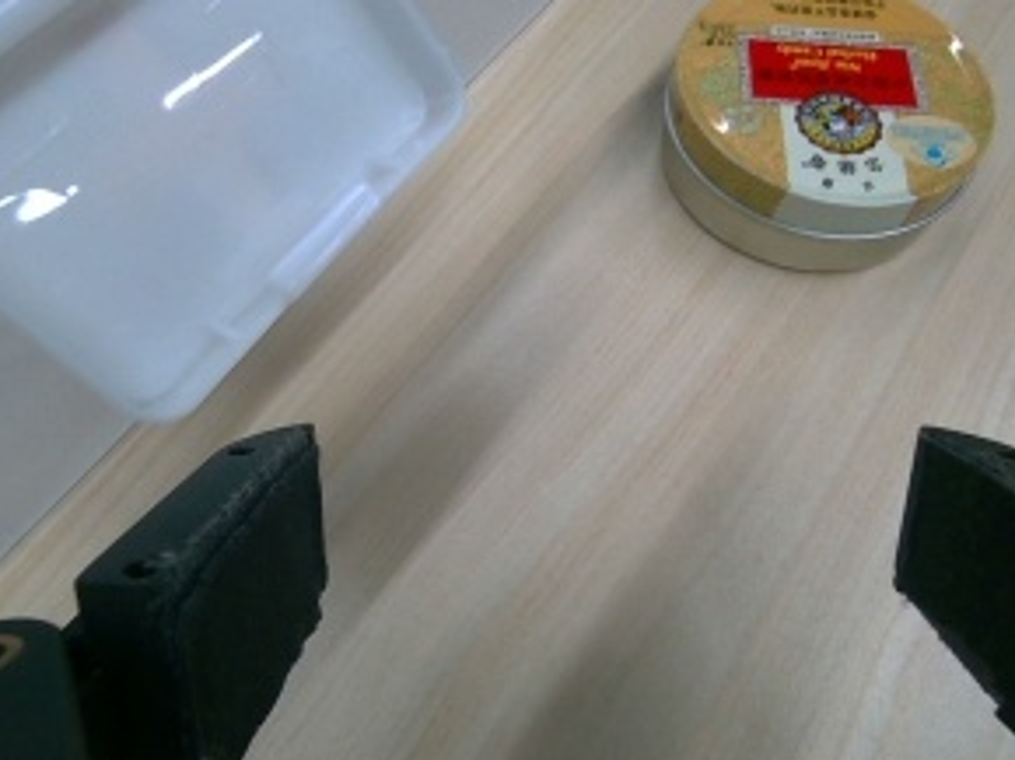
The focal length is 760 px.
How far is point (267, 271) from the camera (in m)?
0.106
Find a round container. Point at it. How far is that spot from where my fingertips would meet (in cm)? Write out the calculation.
Where the fingertips would meet: pixel (611, 471), depth ~ 11.4 cm
Round container: pixel (827, 96), depth ~ 16.3 cm
Forward = object depth - fingertip depth = 16.3 - 11.4 = 4.9 cm
Right of the fingertips ~ 5.1 cm
Down from the fingertips ~ -7.7 cm
Straight-line distance = sqrt(forward**2 + right**2 + down**2) = sqrt(4.9**2 + 5.1**2 + (-7.7)**2) = 10.5 cm
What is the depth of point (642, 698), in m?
0.136
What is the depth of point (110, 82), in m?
0.092
